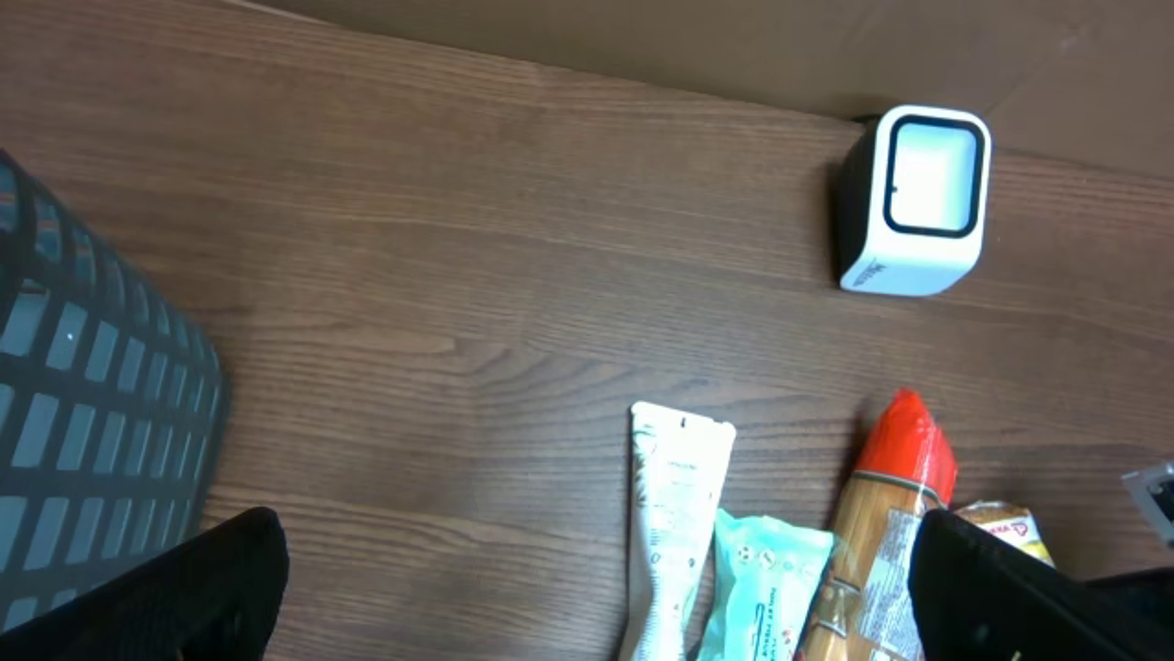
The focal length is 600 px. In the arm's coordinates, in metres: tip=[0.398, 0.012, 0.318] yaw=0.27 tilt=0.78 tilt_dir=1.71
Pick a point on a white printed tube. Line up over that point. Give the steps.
White printed tube: pixel (683, 443)
Spot straight below the gripper: (526, 530)
Error right in the image ≈ 0.105 m
Error up in the image ≈ 0.058 m
Image right, in the arm's axes = (cos(yaw), sin(yaw)) = (cos(0.27), sin(0.27)) = (0.964, 0.267)
Image up, in the arm's axes = (-sin(yaw), cos(yaw)) = (-0.267, 0.964)
Move = error right · image right + error up · image up = 0.105 · (0.964, 0.267) + 0.058 · (-0.267, 0.964) = (0.086, 0.084) m
Target = tip + move = (0.398, 0.012) + (0.086, 0.084) = (0.484, 0.096) m
Distance to move = √(0.086² + 0.084²) = 0.120 m
Already lined up (within 0.02 m)? 0.120 ≥ 0.02, so no
